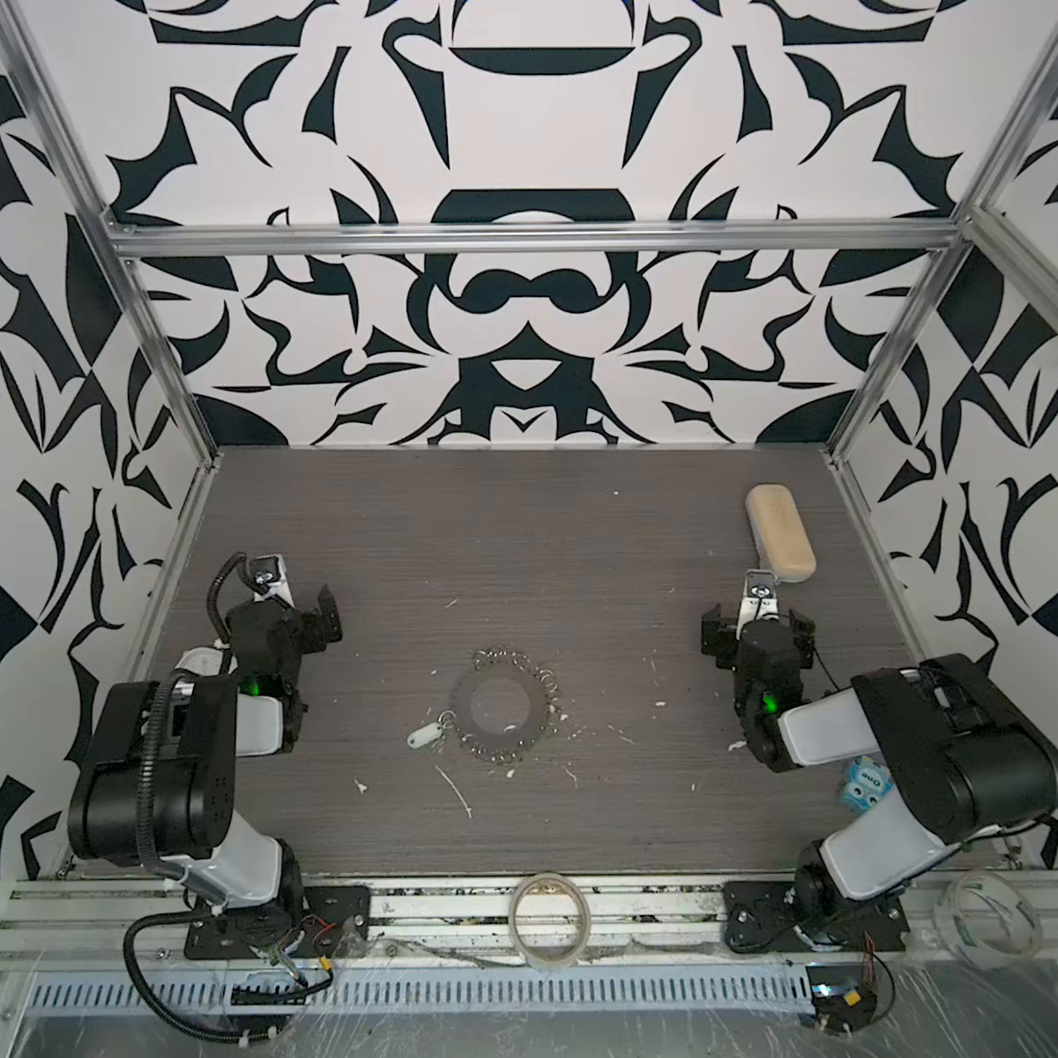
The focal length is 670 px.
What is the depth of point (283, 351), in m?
1.112
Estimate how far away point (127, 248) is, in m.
0.939
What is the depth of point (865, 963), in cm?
72.8
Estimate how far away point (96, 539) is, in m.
0.952
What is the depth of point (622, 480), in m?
1.258
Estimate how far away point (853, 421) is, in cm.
119.8
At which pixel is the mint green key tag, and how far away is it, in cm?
(420, 736), 89.2 cm
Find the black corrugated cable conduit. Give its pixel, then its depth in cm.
(146, 756), 43.1 cm
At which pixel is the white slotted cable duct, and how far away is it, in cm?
(326, 990), 71.6 cm
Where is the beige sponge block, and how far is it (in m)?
(784, 546), 1.059 m
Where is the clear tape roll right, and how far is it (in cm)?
(952, 936), 72.9 cm
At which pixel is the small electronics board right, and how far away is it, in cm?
(838, 987), 73.7 cm
